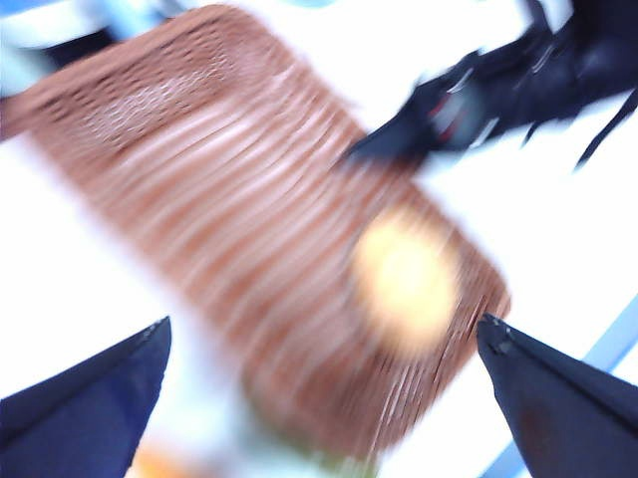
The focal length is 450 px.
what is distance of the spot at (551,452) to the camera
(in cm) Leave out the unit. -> 7.6
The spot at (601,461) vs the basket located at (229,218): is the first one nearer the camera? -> yes
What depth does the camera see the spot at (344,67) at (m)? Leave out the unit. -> 0.582
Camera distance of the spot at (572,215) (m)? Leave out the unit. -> 0.518
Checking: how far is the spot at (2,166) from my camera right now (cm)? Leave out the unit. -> 43.0
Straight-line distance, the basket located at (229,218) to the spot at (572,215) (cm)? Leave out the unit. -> 39.2
